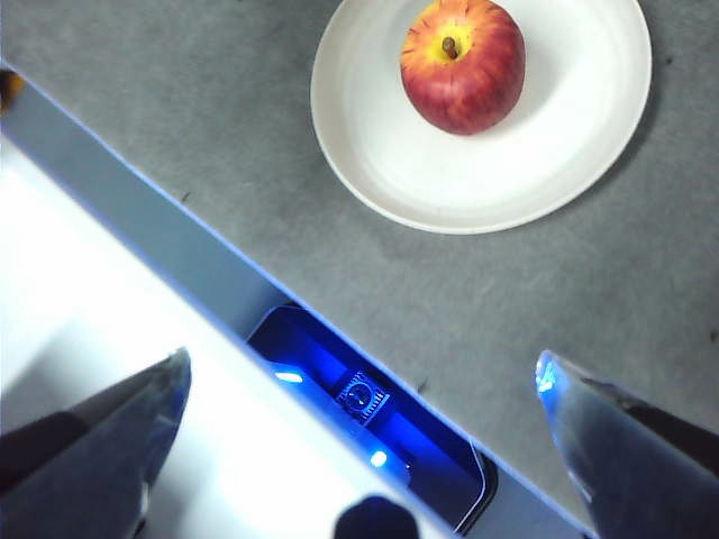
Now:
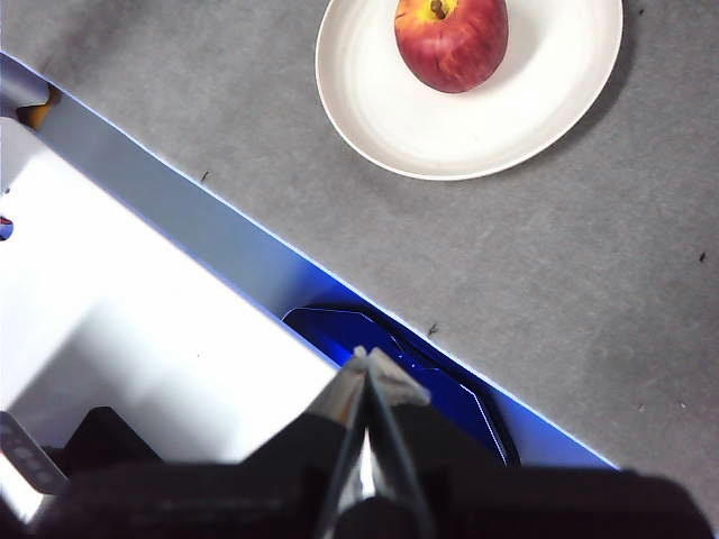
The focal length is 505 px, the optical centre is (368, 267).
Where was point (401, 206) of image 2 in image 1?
[397, 250]
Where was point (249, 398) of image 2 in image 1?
[224, 444]
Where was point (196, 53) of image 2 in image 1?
[181, 58]
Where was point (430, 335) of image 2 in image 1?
[420, 391]
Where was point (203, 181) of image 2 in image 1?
[184, 202]
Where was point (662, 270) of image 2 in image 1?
[669, 346]
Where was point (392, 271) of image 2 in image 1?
[383, 320]
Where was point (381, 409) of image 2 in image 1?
on the gripper
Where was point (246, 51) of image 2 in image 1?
[236, 61]
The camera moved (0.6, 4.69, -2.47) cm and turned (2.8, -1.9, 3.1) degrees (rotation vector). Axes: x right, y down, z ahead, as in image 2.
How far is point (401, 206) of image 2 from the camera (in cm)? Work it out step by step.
In image 1: (397, 250)
Lens distortion: small
With the camera's turn undone = (397, 250) rotated by (-2.8, 1.9, -3.1) degrees = (414, 273)
Parallax in y = 273 - 206 = 67 px
Pixels from centre = 273 - 267 = 6 px
Depth = (focal length · move down - pixels from centre · move ahead) / parallax = (505 · 4.69 - 6 · (-2.47)) / 67 = (2368.45 - (-14.82)) / 67 = 2383.27 / 67 = 35.6 cm
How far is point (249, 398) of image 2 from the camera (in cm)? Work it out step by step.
In image 1: (224, 444)
Lens distortion: small
With the camera's turn undone = (224, 444) rotated by (-2.8, 1.9, -3.1) degrees = (250, 478)
Parallax in y = 478 - 398 = 80 px
Pixels from centre = 478 - 267 = 211 px
Depth = (focal length · move down - pixels from centre · move ahead) / parallax = (505 · 4.69 - 211 · (-2.47)) / 80 = (2368.45 - (-521.17)) / 80 = 2889.62 / 80 = 36.1 cm
